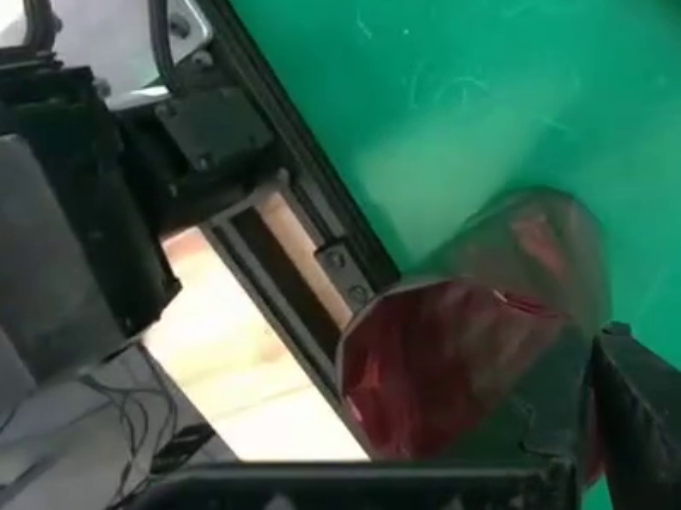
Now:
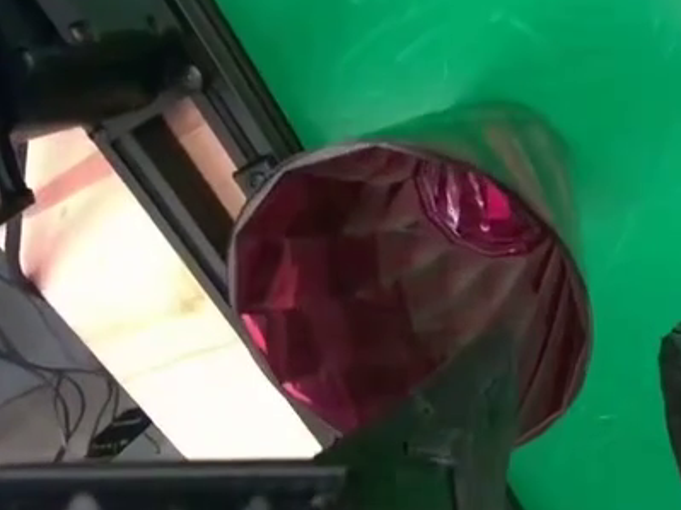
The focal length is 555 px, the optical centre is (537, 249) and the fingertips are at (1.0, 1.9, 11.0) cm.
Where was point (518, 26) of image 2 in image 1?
[552, 124]
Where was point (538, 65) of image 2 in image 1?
[571, 155]
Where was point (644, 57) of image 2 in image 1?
[665, 147]
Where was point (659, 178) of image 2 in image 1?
out of view
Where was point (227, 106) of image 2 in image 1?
[308, 196]
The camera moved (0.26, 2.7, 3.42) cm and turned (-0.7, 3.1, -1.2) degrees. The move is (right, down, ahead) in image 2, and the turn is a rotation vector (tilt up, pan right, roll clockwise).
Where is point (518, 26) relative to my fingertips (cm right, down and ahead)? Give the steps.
In image 1: (552, 124)
Lens distortion: small
Corrected for the turn = (552, 124) rotated by (0.7, -3.1, 1.2) degrees = (525, 117)
Disparity in y = 117 - 26 = 91 px
Pixels from centre = 117 - 249 = -132 px
Depth = (focal length * move down - pixels from centre * move ahead) / disparity = (555 * 2.7 - (-132) * 3.42) / 91 = (1498.5 - (-451.44)) / 91 = 1949.94 / 91 = 21.4 cm
Right of the camera = (x - centre x) * depth / focal length = (518 - 537) * 21.4 / 555 = -0.7 cm
Down from the camera = (y - centre y) * depth / focal length = (26 - 249) * 21.4 / 555 = -8.6 cm
Offset = (right, down, depth) - fingertips = (-0.7, -8.6, 21.4) - (1.0, 1.9, 11.0) = (-1.7, -10.5, 10.4) cm
Between the fingers? no
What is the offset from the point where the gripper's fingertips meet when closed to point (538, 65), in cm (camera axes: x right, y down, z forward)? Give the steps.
In image 1: (571, 155)
Lens distortion: small
Corrected for the turn = (571, 155) rotated by (0.7, -3.1, 1.2) degrees = (543, 149)
Disparity in y = 149 - 65 = 84 px
Pixels from centre = 149 - 249 = -100 px
Depth = (focal length * move down - pixels from centre * move ahead) / disparity = (555 * 2.7 - (-100) * 3.42) / 84 = (1498.5 - (-342)) / 84 = 1840.5 / 84 = 21.9 cm
Right of the camera = (x - centre x) * depth / focal length = (538 - 537) * 21.9 / 555 = 0.0 cm
Down from the camera = (y - centre y) * depth / focal length = (65 - 249) * 21.9 / 555 = -7.3 cm
Offset = (right, down, depth) - fingertips = (0.0, -7.3, 21.9) - (1.0, 1.9, 11.0) = (-1.0, -9.2, 10.9) cm
Between the fingers? no
